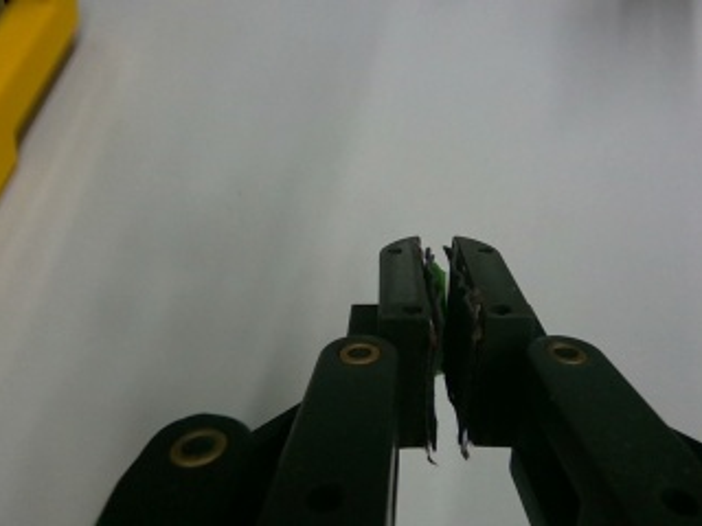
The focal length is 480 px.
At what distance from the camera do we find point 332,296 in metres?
0.177

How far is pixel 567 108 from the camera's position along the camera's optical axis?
0.212m

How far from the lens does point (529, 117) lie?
21.0cm

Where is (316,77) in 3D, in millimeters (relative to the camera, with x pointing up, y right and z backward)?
(83, -15, -216)

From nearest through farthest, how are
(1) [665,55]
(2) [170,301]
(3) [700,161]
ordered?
(2) [170,301] < (3) [700,161] < (1) [665,55]

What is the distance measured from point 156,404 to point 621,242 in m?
0.185

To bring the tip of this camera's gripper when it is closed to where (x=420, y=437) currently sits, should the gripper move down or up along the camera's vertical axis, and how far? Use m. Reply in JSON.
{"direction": "down", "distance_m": 0.023}

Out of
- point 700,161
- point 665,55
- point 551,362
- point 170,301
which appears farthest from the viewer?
point 665,55

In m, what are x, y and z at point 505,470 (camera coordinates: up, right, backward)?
(-0.069, 0.052, -0.155)

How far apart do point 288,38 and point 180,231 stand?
0.349 ft

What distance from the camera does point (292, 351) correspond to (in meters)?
0.169

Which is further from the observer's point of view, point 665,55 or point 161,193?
point 665,55

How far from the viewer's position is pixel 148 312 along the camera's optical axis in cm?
17.4

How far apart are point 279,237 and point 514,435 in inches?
4.94

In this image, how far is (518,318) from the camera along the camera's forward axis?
0.077 meters

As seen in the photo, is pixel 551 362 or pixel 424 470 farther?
pixel 424 470

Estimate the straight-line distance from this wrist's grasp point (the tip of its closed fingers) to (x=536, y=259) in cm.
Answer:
9.0

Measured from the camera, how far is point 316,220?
18.9 cm

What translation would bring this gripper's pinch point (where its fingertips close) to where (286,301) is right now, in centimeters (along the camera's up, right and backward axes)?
(-0.6, -4.2, -6.4)

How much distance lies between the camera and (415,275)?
97mm

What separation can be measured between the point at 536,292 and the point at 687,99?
133 millimetres

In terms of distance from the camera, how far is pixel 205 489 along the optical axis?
5.3 centimetres

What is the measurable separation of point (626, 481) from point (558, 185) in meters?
0.170

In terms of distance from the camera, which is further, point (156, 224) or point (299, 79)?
point (299, 79)

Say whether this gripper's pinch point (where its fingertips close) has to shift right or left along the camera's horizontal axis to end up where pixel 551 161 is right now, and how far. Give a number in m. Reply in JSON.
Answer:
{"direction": "right", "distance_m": 0.069}

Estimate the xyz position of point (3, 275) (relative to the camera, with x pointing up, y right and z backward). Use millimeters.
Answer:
(-4, -123, -179)

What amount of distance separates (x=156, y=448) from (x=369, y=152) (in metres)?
0.161
